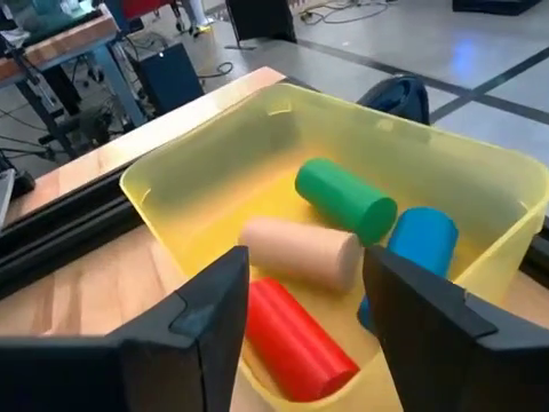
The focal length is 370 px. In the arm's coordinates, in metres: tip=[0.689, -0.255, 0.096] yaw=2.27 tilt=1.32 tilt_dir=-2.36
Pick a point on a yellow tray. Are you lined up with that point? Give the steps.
Yellow tray: pixel (522, 183)
Where the gripper would land if lowered straight down: (340, 364)
Gap right in the image ≈ 0.082 m
Gap up in the image ≈ 0.037 m
Image right, in the arm's axes = (cos(yaw), sin(yaw)) = (cos(2.27), sin(2.27)) = (-0.644, 0.765)
Image up, in the arm's axes = (-sin(yaw), cos(yaw)) = (-0.765, -0.644)
Move = gap right × image right + gap up × image up = 0.082 × (-0.644, 0.765) + 0.037 × (-0.765, -0.644) = (-0.081, 0.039) m
New position = tip + move = (0.689, -0.255) + (-0.081, 0.039) = (0.608, -0.216) m
Distance to move = √((-0.081)² + 0.039²) = 0.090 m
Lined up (within 0.02 m)? 0.090 ≥ 0.02, so no
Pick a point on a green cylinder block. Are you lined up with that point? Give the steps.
Green cylinder block: pixel (348, 197)
Where the gripper would land if lowered straight down: (340, 364)
Gap right in the image ≈ 0.021 m
Gap up in the image ≈ 0.088 m
Image right, in the arm's axes = (cos(yaw), sin(yaw)) = (cos(2.27), sin(2.27)) = (-0.644, 0.765)
Image up, in the arm's axes = (-sin(yaw), cos(yaw)) = (-0.765, -0.644)
Move = gap right × image right + gap up × image up = 0.021 × (-0.644, 0.765) + 0.088 × (-0.765, -0.644) = (-0.081, -0.041) m
New position = tip + move = (0.689, -0.255) + (-0.081, -0.041) = (0.608, -0.296) m
Distance to move = √((-0.081)² + (-0.041)²) = 0.091 m
Lined up (within 0.02 m)? 0.091 ≥ 0.02, so no
